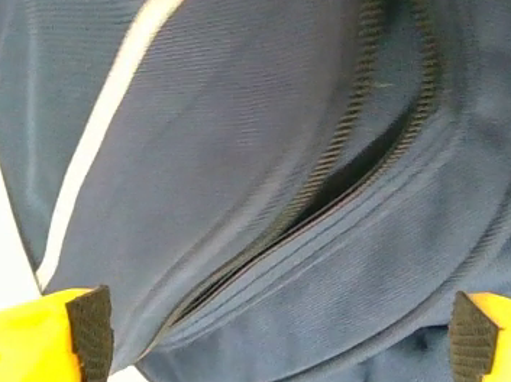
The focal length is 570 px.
Getting the TCP in line with the backpack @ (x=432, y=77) takes 1.2 in to the right and 1.1 in up.
In this image, the depth of the backpack is roughly 4.6 in.
